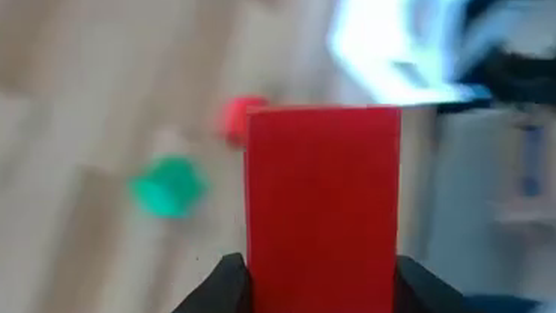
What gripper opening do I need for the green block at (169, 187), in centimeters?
About 4.7 cm, judging by the image.
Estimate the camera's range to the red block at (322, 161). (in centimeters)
About 9.2 cm from the camera.
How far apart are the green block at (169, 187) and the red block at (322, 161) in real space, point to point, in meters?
~0.233 m
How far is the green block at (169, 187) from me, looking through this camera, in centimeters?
Depth: 31.3 cm.
